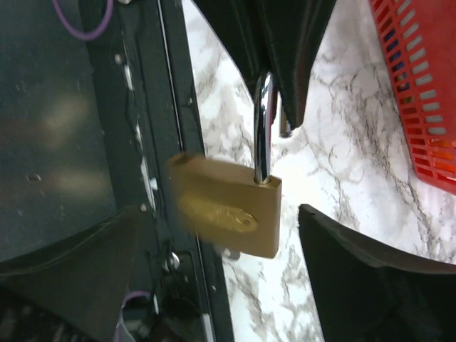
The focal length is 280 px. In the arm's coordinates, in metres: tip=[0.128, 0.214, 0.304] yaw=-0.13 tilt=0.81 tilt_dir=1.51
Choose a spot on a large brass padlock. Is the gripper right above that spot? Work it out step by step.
Large brass padlock: at (229, 201)
Where the gripper would land: (218, 209)
Gap right in the picture ≈ 0.007 m
Gap up in the picture ≈ 0.007 m
Picture right, in the arm's axes = (cos(yaw), sin(yaw)) = (cos(-0.13), sin(-0.13)) = (0.992, -0.130)
Picture up, in the arm's axes = (-sin(yaw), cos(yaw)) = (0.130, 0.992)
Move = gap right × picture right + gap up × picture up = 0.007 × (0.992, -0.130) + 0.007 × (0.130, 0.992) = (0.008, 0.006) m
New position = tip + move = (0.128, 0.214) + (0.008, 0.006) = (0.136, 0.220) m
Distance to move = √(0.008² + 0.006²) = 0.010 m
Lined up (within 0.02 m)? 0.010 < 0.02, so yes
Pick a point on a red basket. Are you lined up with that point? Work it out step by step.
Red basket: at (415, 28)
Where the gripper would land: (218, 209)
Gap right in the picture ≈ 0.204 m
Gap up in the picture ≈ 0.168 m
Picture right, in the arm's axes = (cos(yaw), sin(yaw)) = (cos(-0.13), sin(-0.13)) = (0.992, -0.130)
Picture up, in the arm's axes = (-sin(yaw), cos(yaw)) = (0.130, 0.992)
Move = gap right × picture right + gap up × picture up = 0.204 × (0.992, -0.130) + 0.168 × (0.130, 0.992) = (0.224, 0.140) m
New position = tip + move = (0.128, 0.214) + (0.224, 0.140) = (0.352, 0.354) m
Distance to move = √(0.224² + 0.140²) = 0.264 m
Lined up (within 0.02 m)? 0.264 ≥ 0.02, so no
